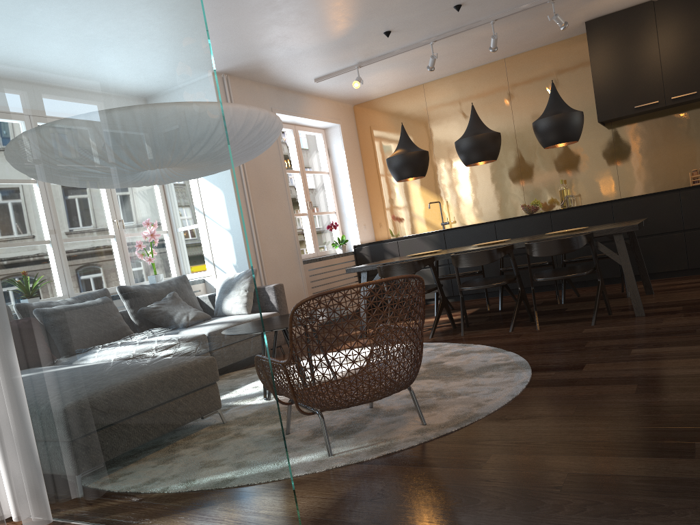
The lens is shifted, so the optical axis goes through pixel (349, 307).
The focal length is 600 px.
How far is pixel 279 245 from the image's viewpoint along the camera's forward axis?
21.7ft

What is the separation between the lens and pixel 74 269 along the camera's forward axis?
209 centimetres

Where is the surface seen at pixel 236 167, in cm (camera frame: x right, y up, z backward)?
(-115, 142, -612)

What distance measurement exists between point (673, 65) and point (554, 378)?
454 centimetres

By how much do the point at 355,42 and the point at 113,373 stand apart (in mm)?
4719

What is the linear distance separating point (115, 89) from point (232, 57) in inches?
163

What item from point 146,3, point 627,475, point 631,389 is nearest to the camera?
point 146,3

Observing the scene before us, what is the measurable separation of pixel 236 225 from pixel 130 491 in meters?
1.09

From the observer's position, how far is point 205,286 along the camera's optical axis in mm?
1803

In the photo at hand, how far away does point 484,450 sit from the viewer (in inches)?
93.2

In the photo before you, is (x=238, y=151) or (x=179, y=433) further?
(x=238, y=151)

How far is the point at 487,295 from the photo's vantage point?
20.3ft

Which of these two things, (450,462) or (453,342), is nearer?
(450,462)

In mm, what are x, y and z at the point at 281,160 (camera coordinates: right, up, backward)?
(-763, 1657, -6782)

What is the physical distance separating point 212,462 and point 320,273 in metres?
5.40

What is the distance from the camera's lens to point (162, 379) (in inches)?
77.3

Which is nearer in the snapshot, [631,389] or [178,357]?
[178,357]

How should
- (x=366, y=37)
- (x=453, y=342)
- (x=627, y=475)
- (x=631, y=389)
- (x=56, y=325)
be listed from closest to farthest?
(x=627, y=475)
(x=56, y=325)
(x=631, y=389)
(x=453, y=342)
(x=366, y=37)

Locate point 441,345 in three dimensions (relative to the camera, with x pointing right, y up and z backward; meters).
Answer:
(0.70, -0.29, -4.66)

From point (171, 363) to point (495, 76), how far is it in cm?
664

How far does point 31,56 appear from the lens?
2012mm

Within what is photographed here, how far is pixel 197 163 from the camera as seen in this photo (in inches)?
68.5

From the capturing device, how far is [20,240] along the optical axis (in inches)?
87.0
